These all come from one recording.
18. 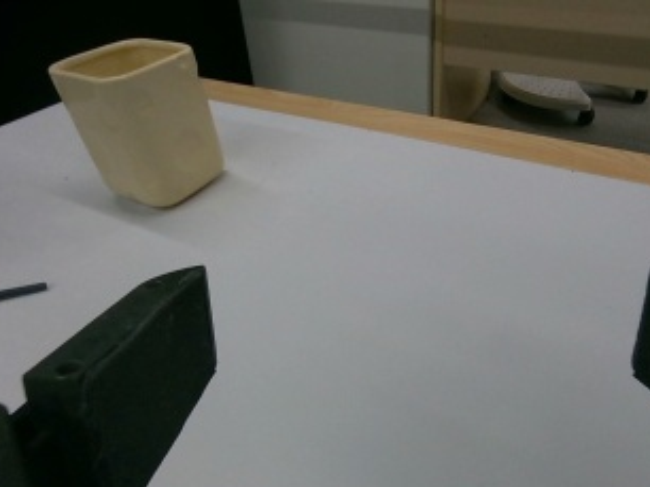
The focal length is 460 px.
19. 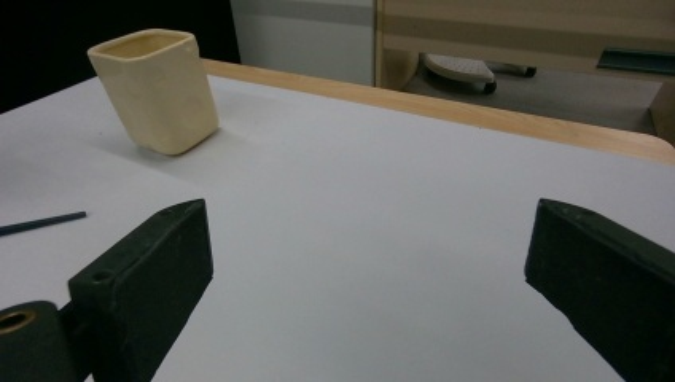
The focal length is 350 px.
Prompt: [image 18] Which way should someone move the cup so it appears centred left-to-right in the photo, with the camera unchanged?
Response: right

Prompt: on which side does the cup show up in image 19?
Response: left

